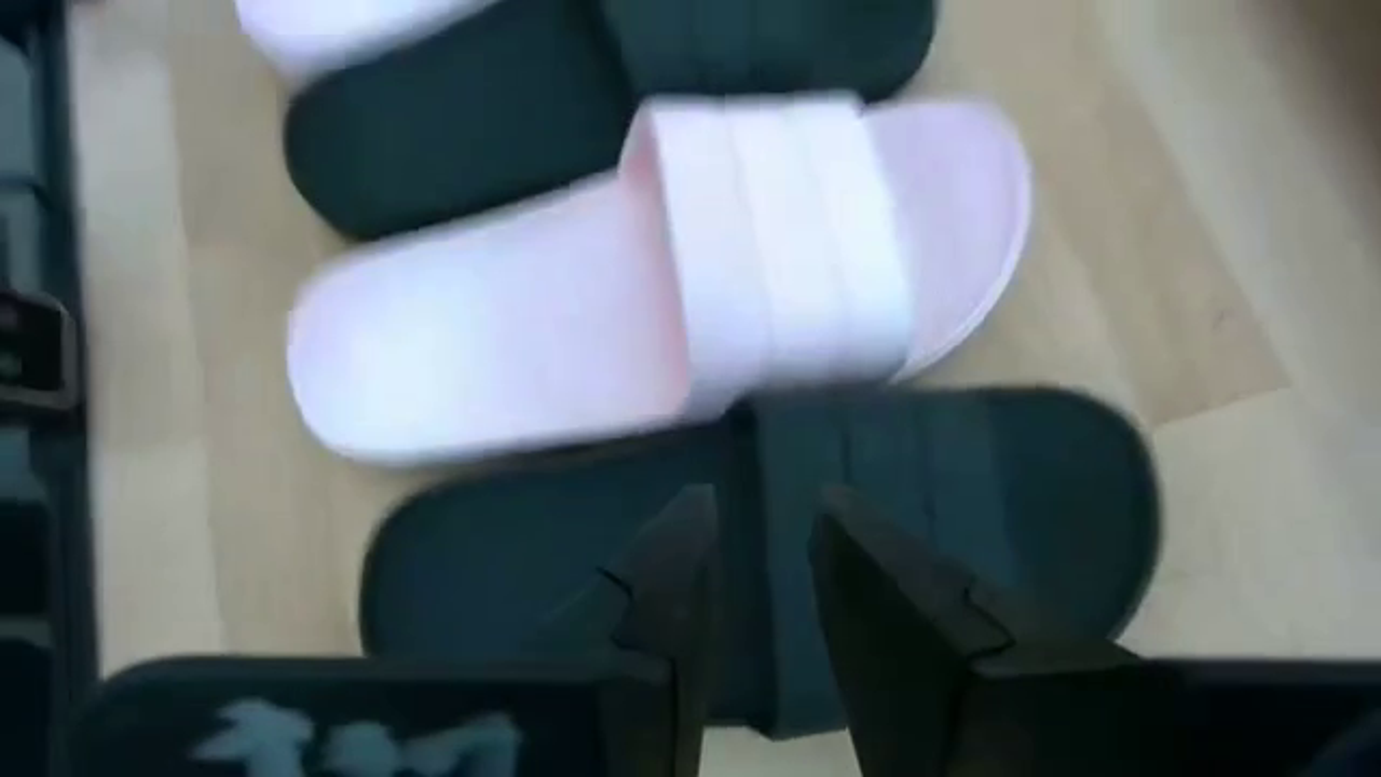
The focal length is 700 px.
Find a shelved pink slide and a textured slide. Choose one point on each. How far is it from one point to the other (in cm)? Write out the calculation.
Shelved pink slide: pixel (784, 257), depth ≈ 20.5 cm
Textured slide: pixel (952, 456), depth ≈ 18.9 cm
Offset across the image ≈ 7.1 cm
Depth offset = 20.5 - 18.9 = 1.6 cm
Straight-line distance = sqrt(offset across the image^2 + depth offset^2) = sqrt(7.1^2 + 1.6^2) = 7.3 cm
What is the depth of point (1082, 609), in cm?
20.1
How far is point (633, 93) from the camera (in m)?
0.222
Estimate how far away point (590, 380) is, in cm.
23.0
